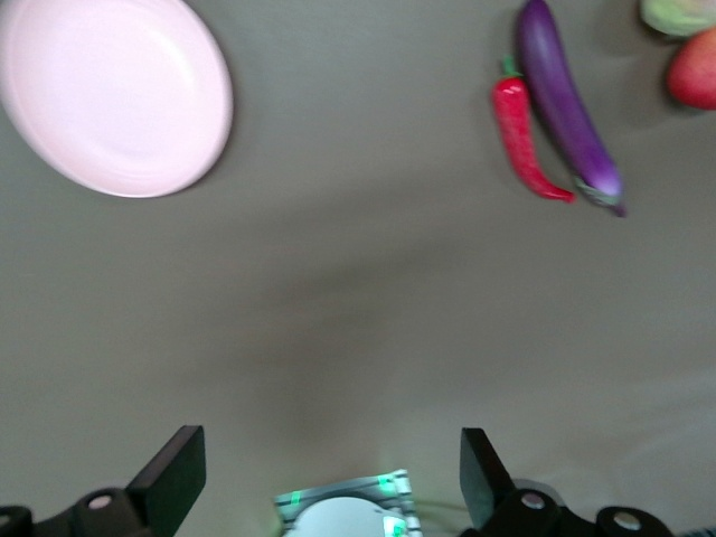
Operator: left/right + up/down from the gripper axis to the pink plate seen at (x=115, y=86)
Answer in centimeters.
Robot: 22.3 cm left; 21.7 cm up
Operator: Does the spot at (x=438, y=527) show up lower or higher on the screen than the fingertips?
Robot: lower
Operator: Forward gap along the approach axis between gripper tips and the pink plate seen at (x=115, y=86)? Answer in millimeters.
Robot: 262 mm
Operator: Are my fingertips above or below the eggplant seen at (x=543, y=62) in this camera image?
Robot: below
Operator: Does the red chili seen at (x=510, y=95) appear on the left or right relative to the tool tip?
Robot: right
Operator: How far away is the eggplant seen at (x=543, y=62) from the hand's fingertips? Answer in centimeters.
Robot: 39.7 cm
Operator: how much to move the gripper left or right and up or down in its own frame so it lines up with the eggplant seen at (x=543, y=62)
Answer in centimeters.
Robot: 18.0 cm right; 23.9 cm up
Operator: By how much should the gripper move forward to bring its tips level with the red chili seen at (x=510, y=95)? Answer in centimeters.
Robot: 27.6 cm
